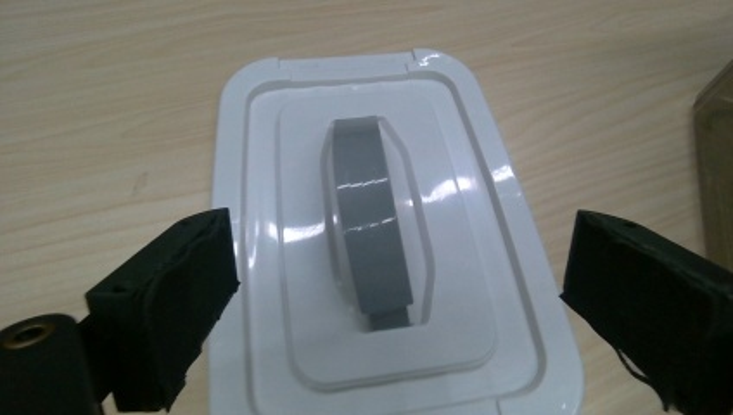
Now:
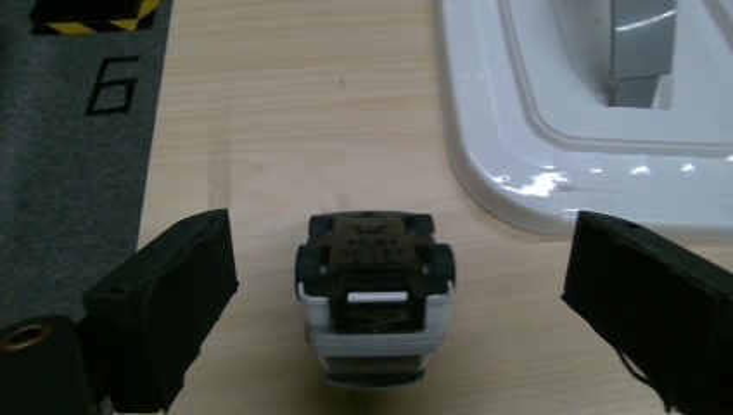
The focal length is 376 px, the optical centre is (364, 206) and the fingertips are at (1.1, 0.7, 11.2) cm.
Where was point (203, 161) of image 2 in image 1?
out of view
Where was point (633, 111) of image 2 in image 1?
[391, 332]
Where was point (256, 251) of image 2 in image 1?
out of view
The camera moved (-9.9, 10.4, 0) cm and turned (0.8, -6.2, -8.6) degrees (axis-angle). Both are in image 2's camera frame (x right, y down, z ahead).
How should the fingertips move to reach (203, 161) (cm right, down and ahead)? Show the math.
In image 1: out of view, so can't triangulate
Depth ≈ 16.7 cm
Right of the camera = (x - centre x) * depth / focal length = (203 - 364) * 16.7 / 376 = -7.2 cm
Down from the camera = (y - centre y) * depth / focal length = (161 - 206) * 16.7 / 376 = -2.0 cm
Offset = (right, down, depth) - fingertips = (-7.2, -2.0, 16.7) - (1.1, 0.7, 11.2) = (-8.3, -2.7, 5.5) cm
Between the fingers? no
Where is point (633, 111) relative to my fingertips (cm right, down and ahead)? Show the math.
In image 1: (391, 332)
Lens distortion: small
Corrected for the turn = (391, 332) rotated by (-0.8, 6.2, 8.6) degrees = (412, 345)
Disparity in y = 345 - 111 = 234 px
Pixels from centre = 345 - 206 = 139 px
Depth = (focal length * move down - pixels from centre * move ahead) / disparity = (376 * 10.4 - 139 * 0) / 234 = (3910.4 - 0) / 234 = 3910.4 / 234 = 16.7 cm
Right of the camera ≈ 12.1 cm
Down from the camera ≈ -4.3 cm
Offset = (right, down, depth) - fingertips = (12.1, -4.3, 16.7) - (1.1, 0.7, 11.2) = (11.0, -5.0, 5.5) cm
Between the fingers? no
